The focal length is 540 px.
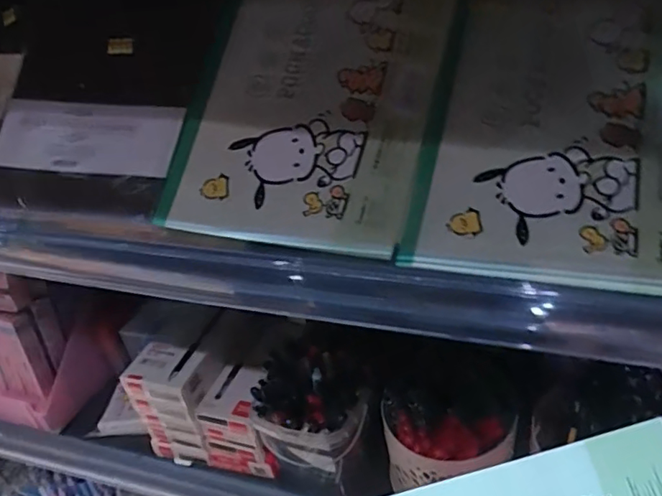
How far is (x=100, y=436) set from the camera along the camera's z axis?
66.9 cm

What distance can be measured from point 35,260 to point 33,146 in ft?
0.30

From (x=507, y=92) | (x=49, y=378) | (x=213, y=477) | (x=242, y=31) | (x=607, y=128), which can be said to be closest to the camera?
(x=607, y=128)

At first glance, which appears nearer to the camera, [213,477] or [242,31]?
[242,31]

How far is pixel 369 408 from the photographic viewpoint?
1.724ft

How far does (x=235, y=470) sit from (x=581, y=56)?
21.08 inches

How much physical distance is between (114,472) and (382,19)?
0.59 m

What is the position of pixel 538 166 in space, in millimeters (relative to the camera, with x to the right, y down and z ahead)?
(137, -54, 348)

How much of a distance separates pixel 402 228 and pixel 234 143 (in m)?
0.15

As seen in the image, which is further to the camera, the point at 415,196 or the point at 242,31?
the point at 242,31

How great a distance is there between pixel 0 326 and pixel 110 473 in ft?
0.71

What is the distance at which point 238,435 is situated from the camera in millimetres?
577

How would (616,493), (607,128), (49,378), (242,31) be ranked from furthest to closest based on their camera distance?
(49,378), (242,31), (607,128), (616,493)

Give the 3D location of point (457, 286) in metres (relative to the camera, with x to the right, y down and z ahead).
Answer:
(0.078, 0.024, 0.328)

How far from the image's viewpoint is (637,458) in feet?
0.84

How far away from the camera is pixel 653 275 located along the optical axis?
0.29 m

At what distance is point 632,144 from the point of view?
340mm

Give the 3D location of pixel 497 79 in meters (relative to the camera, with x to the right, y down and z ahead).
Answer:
(0.120, -0.121, 0.387)

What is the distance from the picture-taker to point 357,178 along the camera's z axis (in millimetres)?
378

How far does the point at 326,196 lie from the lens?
1.245ft

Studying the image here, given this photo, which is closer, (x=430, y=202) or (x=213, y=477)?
(x=430, y=202)

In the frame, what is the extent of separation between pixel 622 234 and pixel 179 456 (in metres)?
0.54

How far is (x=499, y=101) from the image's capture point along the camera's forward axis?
0.38 meters
